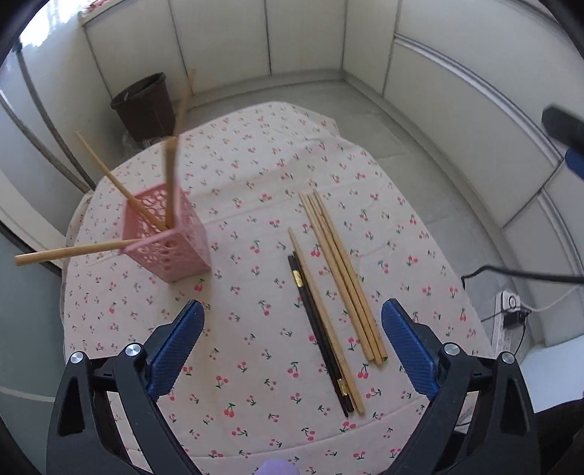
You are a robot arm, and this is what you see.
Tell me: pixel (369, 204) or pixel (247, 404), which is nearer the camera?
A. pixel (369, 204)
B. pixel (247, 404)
B
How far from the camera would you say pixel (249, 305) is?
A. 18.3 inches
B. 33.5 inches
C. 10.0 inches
C
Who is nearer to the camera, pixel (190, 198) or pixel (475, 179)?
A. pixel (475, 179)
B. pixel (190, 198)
B
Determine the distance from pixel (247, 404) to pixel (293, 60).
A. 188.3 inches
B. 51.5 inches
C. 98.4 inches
B
